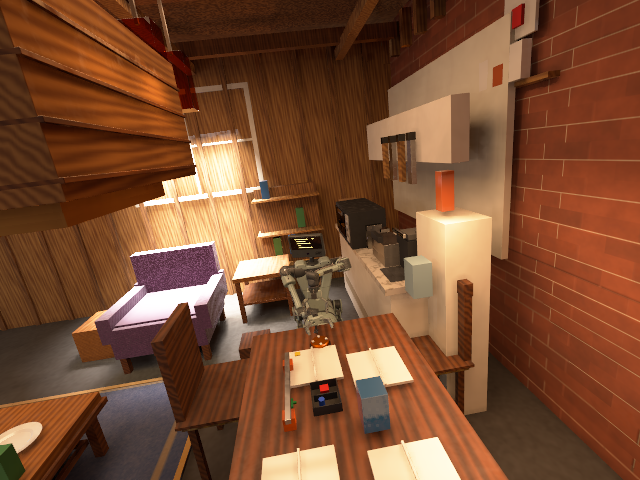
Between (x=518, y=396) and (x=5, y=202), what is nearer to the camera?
(x=5, y=202)

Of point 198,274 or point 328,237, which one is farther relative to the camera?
point 328,237

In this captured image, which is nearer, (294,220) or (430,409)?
(430,409)

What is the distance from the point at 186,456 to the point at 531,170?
284.6 cm

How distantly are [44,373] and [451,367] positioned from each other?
12.676 feet

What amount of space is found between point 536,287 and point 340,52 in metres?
3.15

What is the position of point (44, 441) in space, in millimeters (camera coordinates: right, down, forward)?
(-1535, 1123, 1745)

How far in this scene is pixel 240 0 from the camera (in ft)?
9.75

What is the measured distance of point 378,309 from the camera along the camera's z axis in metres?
2.50

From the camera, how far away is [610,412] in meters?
1.65

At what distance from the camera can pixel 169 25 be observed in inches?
130.03

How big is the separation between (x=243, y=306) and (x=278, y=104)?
8.280 ft

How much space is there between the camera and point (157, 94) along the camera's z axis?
1357 millimetres

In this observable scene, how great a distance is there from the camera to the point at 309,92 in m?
3.95

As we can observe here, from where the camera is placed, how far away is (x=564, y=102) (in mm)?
1649

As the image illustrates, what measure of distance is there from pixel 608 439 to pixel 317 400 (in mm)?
1631

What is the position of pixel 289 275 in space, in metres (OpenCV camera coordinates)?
(-0.230, 0.268, 2.365)

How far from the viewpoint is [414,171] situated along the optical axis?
2.48 meters

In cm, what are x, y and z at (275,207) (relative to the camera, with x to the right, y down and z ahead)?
(-58.1, -42.4, 408.9)

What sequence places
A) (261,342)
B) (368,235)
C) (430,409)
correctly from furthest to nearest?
(368,235) → (261,342) → (430,409)

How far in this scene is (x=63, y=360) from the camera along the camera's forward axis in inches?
132.83

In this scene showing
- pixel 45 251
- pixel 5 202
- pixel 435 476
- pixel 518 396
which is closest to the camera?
pixel 5 202

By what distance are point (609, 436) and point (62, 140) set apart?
266.9 cm
